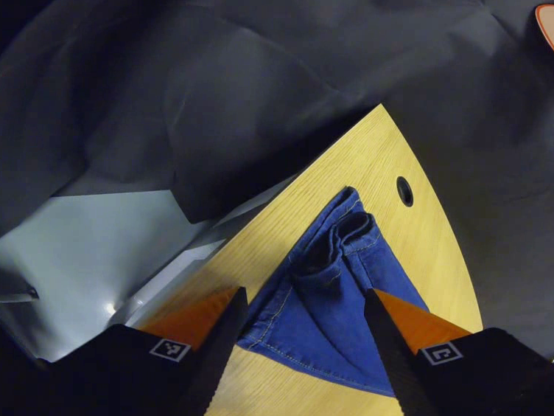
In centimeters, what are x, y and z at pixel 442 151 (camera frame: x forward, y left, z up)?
(39.7, -34.9, 13.3)

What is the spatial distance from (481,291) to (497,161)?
1.818 feet

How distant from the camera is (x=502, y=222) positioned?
355 millimetres

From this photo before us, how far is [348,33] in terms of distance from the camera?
0.331 metres

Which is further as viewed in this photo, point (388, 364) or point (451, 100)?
point (451, 100)

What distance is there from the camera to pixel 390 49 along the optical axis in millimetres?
317

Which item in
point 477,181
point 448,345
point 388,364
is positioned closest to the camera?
point 448,345

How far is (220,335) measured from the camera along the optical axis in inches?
3.78

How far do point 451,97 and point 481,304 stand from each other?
80.5 centimetres

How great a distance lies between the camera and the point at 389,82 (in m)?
0.380

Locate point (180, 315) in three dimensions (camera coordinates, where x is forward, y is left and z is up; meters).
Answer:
(0.107, 0.053, -0.065)

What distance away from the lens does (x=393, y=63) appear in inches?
13.42

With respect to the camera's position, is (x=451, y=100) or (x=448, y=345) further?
(x=451, y=100)

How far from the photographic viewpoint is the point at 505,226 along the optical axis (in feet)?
1.160

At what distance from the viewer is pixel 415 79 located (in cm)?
33.4

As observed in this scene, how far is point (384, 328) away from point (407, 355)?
0.036 meters

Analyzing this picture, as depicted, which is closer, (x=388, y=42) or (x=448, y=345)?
(x=448, y=345)

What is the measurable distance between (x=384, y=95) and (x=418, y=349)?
510 millimetres

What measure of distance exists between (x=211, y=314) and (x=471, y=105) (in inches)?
19.63

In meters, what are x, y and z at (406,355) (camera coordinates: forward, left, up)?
(0.067, -0.049, -0.070)

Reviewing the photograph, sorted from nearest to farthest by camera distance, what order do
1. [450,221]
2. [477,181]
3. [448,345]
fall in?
[448,345]
[477,181]
[450,221]

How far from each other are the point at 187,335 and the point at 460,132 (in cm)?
52.1

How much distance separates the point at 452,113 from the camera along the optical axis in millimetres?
323
